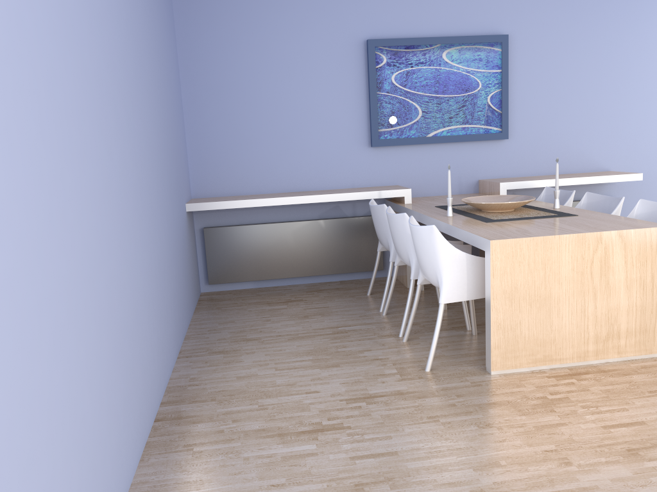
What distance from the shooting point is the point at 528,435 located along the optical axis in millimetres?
2370

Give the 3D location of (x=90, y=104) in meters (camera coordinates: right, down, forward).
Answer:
(-0.85, -0.50, 2.02)

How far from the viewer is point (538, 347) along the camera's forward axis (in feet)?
9.82

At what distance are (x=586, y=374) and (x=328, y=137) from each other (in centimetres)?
293

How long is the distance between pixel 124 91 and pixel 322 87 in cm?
256

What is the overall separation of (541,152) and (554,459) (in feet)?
12.1

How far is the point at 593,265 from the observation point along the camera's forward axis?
2.95m

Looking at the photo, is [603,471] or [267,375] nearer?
[603,471]

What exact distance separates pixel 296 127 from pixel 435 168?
1.31 metres

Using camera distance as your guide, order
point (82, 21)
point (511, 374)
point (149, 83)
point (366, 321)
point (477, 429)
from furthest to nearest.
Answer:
point (366, 321), point (149, 83), point (511, 374), point (477, 429), point (82, 21)

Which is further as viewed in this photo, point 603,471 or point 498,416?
point 498,416

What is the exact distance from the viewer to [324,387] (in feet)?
9.65

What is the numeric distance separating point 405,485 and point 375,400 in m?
0.70

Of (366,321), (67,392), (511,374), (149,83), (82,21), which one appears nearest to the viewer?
(67,392)

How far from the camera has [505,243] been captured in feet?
9.42

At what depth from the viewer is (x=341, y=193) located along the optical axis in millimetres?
4647

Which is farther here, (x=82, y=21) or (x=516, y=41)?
(x=516, y=41)

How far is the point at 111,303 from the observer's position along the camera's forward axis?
210 centimetres

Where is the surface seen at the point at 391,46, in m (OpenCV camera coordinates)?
(0.54, -1.71, 4.86)

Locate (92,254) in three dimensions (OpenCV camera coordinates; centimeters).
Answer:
(-79, 3, 191)

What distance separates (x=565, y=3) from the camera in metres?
5.06

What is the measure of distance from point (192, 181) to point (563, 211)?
297 centimetres

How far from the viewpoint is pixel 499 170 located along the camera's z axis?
5.24m
